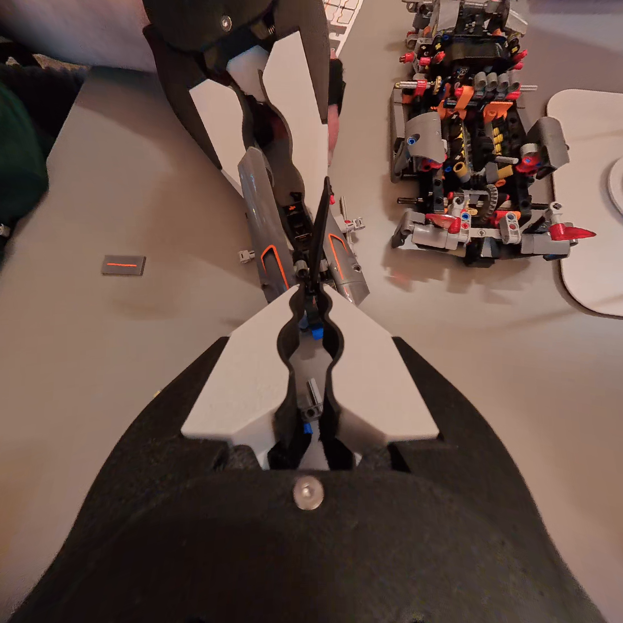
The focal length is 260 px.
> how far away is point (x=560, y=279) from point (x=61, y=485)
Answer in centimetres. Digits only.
39.8
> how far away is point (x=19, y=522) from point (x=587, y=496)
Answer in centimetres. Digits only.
37.3
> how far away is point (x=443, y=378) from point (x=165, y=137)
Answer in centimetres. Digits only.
30.8
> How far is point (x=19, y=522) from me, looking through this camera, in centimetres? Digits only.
17.0
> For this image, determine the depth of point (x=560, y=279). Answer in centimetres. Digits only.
21.1
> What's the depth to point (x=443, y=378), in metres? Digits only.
0.079
